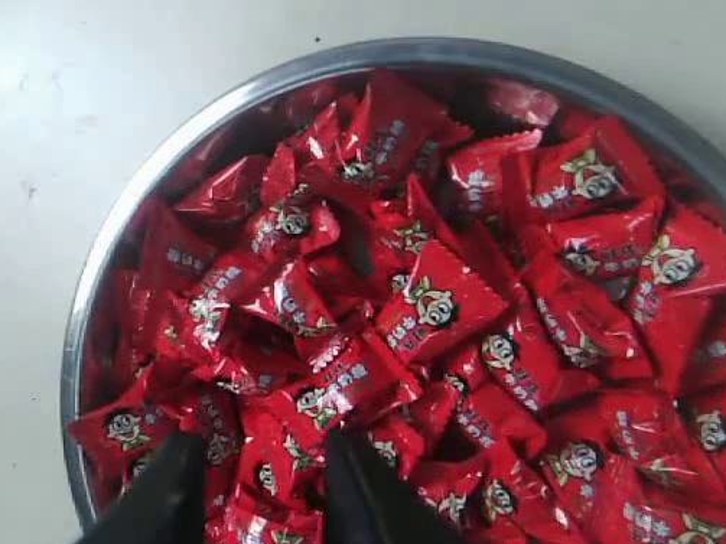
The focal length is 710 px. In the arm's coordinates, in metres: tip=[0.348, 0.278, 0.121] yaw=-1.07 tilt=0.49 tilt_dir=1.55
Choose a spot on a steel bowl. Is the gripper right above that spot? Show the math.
Steel bowl: at (218, 134)
Spot straight below the gripper: (412, 357)
Gap right in the picture ~ -0.067 m
Gap up in the picture ~ 0.070 m
Picture right, in the arm's axes = (cos(yaw), sin(yaw)) = (cos(-1.07), sin(-1.07)) = (0.480, -0.877)
Picture up, in the arm's axes = (-sin(yaw), cos(yaw)) = (0.877, 0.480)
Move = gap right * picture right + gap up * picture up = -0.067 * (0.480, -0.877) + 0.070 * (0.877, 0.480) = (0.029, 0.092) m
Goal = tip + move = (0.348, 0.278) + (0.029, 0.092) = (0.377, 0.370) m
Distance to move = sqrt(0.029**2 + 0.092**2) = 0.096 m
Lined up (within 0.02 m)? 0.096 >= 0.02, so no
